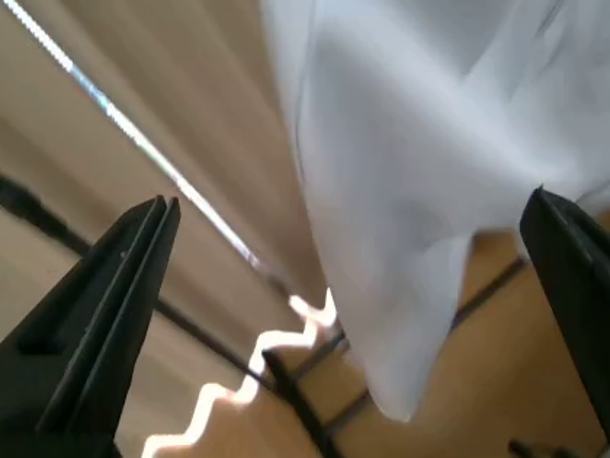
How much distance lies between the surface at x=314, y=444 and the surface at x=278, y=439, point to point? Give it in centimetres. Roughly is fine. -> about 11 centimetres
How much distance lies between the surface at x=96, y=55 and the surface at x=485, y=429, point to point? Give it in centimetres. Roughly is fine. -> about 100 centimetres
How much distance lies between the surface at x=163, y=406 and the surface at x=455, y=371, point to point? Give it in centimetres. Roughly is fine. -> about 71 centimetres
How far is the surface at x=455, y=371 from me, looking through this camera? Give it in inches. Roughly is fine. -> about 43 inches
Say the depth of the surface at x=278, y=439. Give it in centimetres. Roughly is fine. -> about 117 centimetres
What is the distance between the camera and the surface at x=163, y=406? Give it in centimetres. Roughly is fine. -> about 118 centimetres
